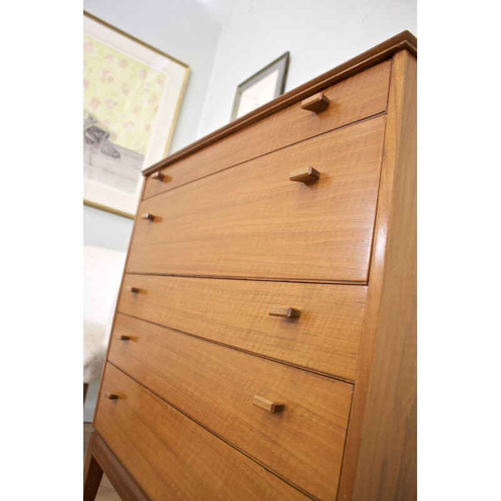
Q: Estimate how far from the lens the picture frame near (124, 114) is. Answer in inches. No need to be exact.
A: Maybe 103 inches.
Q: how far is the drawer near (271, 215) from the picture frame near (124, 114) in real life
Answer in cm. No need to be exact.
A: I'd say 156 centimeters.
